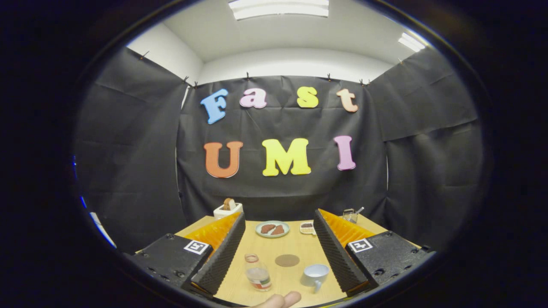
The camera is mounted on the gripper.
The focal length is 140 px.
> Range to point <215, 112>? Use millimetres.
1030
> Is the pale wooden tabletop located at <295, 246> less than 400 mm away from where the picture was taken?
No
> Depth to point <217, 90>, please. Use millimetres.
1064
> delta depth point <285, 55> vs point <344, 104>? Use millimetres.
177
